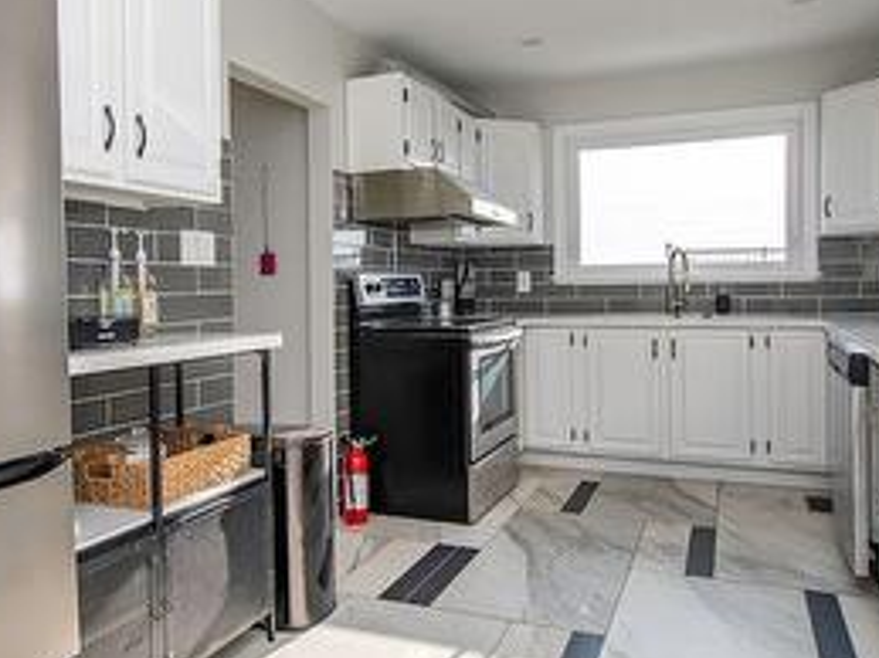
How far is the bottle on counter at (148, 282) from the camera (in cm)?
222.9
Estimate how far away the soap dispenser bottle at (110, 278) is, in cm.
219.5
